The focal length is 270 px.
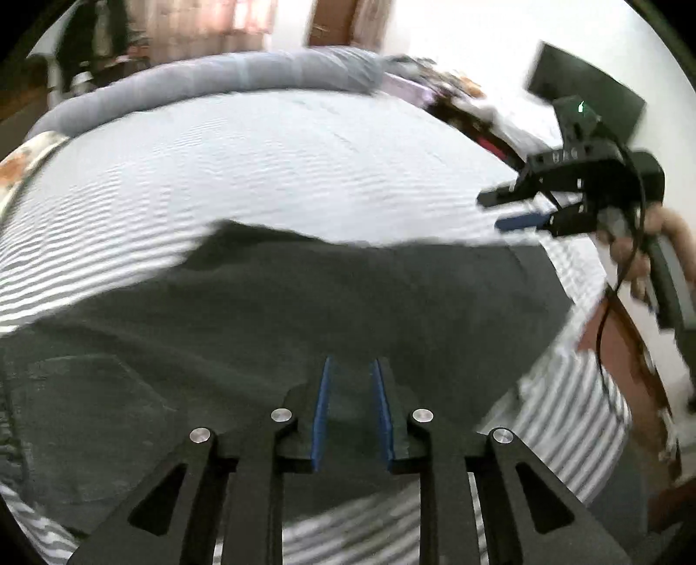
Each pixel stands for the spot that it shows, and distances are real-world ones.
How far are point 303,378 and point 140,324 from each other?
0.155 metres

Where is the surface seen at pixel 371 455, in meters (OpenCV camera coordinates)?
(0.017, 0.126, 0.180)

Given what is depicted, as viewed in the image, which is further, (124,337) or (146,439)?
(124,337)

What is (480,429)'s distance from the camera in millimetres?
216

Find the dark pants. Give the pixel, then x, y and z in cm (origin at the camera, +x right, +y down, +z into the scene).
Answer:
(305, 313), at (-4.0, 1.8, 23.9)

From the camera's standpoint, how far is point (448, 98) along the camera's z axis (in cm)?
160.0

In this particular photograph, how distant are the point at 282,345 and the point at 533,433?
0.270 metres

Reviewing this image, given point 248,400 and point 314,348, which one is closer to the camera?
point 248,400

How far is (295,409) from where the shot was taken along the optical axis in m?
0.079

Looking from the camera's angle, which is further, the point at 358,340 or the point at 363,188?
the point at 363,188

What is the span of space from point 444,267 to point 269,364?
9.30 inches

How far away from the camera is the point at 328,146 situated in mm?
455

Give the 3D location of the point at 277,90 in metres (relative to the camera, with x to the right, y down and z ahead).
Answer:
(-0.262, -0.738, 0.741)

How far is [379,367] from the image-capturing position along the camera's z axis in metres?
0.109

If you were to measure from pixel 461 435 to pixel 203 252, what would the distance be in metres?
0.268

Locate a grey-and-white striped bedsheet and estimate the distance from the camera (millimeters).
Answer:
[305,174], 368 millimeters

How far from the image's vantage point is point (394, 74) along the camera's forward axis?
1923mm

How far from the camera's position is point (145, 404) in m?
0.150

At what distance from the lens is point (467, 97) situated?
1.508 m

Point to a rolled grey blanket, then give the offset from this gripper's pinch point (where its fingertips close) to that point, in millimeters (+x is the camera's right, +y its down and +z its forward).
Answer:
[218, 83], offset (-451, -755, 491)
